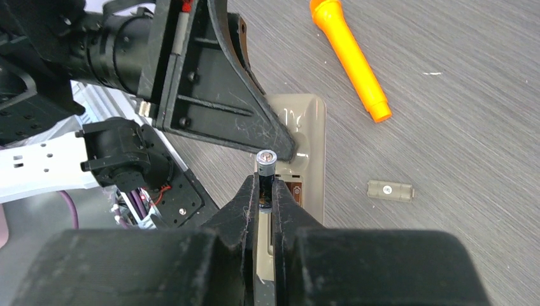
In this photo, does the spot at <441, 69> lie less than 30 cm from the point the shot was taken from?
No.

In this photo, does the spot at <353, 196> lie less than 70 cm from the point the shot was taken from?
Yes.

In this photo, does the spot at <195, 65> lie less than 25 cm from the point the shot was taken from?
Yes.

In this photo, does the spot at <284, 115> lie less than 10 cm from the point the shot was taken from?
No.

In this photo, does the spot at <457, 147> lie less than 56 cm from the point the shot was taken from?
Yes.

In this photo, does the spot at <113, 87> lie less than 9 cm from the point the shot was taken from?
No.

